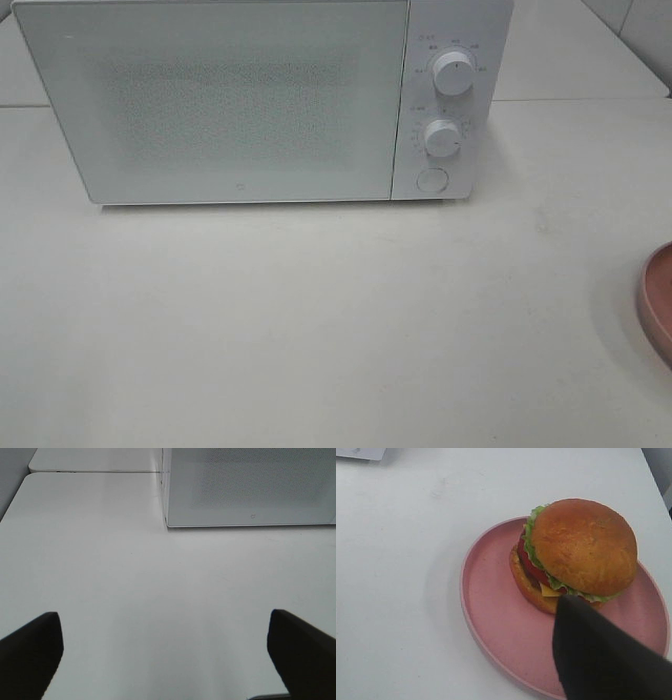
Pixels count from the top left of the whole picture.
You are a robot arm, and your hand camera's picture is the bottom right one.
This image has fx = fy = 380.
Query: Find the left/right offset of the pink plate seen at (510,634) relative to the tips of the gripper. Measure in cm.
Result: right 6
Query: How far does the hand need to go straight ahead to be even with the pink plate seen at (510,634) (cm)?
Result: 20
